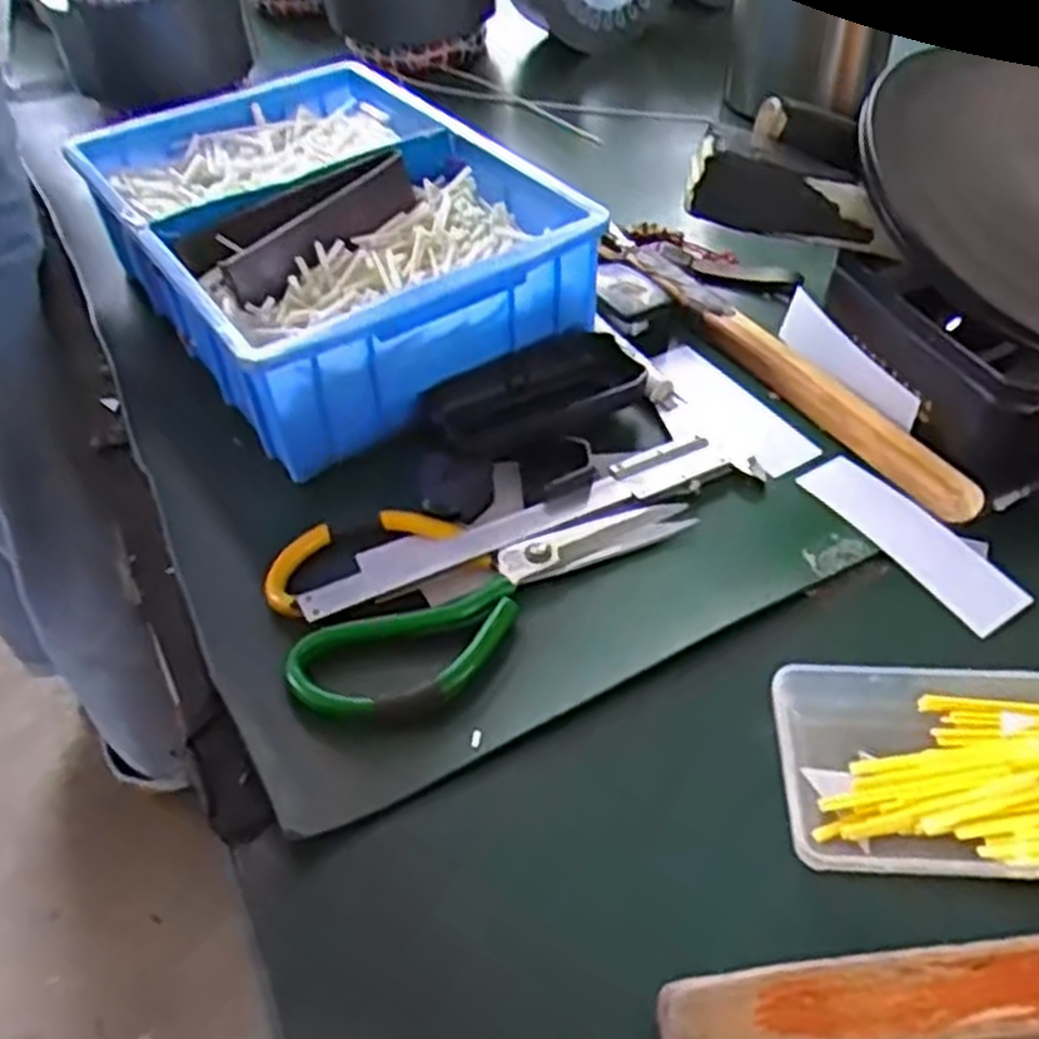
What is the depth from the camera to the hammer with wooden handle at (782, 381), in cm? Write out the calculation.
Opposite edges: (605, 237), (977, 517)
Physical size across the line of sight: about 25.2 cm
Size in pixels = sqrt((977 - 605)^2 + (517 - 237)^2) = 466 px
Focal length: about 940 px
Distance from the camera = focal length * physical size / size in pixels = 940 * 25.2 / 466 = 50.8 cm
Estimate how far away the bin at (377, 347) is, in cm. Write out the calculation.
Opposite edges: (227, 403), (596, 201)
Physical size across the line of sight: about 25.0 cm
Size in pixels = sqrt((596 - 227)^2 + (403 - 201)^2) = 421 px
Distance from the camera = focal length * physical size / size in pixels = 940 * 25.0 / 421 = 55.8 cm
